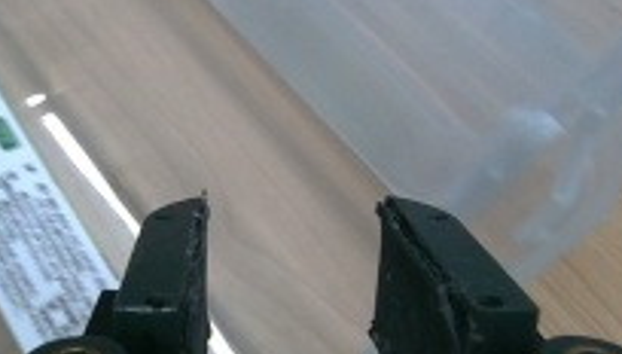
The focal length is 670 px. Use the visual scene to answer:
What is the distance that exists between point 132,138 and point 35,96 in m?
0.050

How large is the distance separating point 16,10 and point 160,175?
0.382 ft

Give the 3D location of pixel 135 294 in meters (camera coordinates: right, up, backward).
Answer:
(-0.021, -0.014, -0.078)

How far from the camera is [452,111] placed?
0.314 m

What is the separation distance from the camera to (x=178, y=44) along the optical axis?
312 millimetres

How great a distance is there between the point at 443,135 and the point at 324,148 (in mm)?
55

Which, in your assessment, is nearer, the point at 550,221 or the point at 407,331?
the point at 407,331

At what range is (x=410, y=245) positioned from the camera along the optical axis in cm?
9.6

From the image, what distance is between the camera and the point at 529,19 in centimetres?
35.0

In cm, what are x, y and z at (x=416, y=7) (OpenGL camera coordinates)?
(5.1, 8.4, -34.4)

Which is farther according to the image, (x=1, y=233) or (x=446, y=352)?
(x=1, y=233)

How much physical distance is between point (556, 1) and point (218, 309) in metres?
0.240

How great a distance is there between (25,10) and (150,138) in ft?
0.317

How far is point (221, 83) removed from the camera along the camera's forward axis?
0.996 ft

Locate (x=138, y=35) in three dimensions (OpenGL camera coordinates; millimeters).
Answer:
(-82, 67, -312)

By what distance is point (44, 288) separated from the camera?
150 millimetres

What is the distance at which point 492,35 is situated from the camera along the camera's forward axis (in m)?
0.342

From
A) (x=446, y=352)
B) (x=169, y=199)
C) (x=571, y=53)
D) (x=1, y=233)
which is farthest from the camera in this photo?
(x=571, y=53)

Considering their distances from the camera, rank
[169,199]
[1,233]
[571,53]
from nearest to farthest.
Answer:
[1,233]
[169,199]
[571,53]

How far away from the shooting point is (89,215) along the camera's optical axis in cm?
26.1

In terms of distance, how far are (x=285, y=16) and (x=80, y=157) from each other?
0.122 meters

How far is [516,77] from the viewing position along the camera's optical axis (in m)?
0.330

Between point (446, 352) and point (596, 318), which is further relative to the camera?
point (596, 318)
